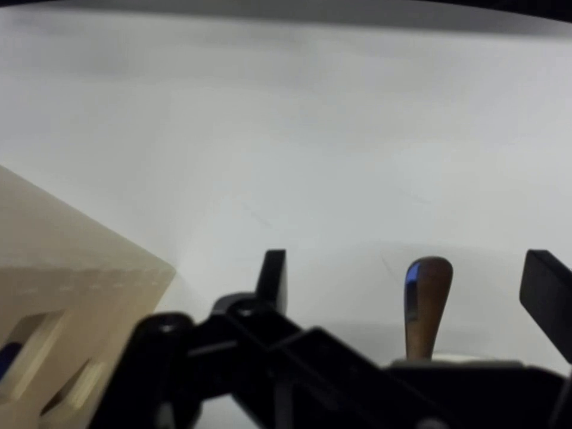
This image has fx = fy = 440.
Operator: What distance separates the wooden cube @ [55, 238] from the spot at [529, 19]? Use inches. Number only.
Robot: 11.4
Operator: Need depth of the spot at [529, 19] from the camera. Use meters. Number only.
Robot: 0.264
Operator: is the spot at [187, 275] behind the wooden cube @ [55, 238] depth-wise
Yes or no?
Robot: Yes.
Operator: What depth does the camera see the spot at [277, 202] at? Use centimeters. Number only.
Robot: 26.2
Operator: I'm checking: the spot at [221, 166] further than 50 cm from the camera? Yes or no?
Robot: No.
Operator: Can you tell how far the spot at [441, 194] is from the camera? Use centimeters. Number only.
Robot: 25.4
